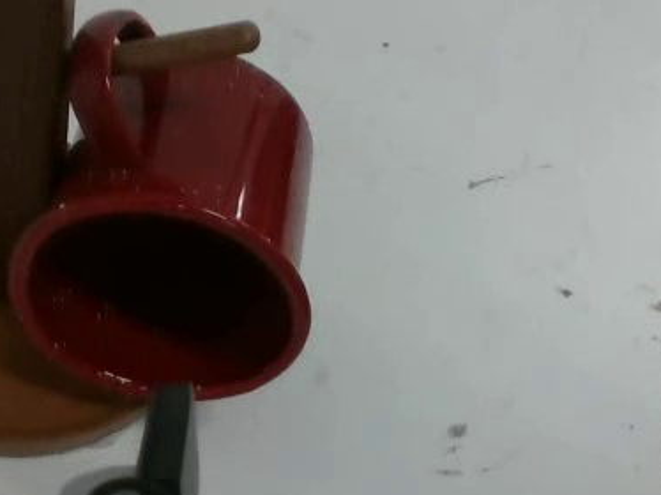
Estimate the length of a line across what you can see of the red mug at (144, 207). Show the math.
Actual span ≈ 7.7 cm
Edge pixels: (59, 183), (299, 252)
Apparent span = √((299 − 59)² + (252 − 183)²) = 250 px
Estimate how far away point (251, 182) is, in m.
0.326
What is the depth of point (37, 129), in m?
0.333
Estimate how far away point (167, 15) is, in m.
0.550
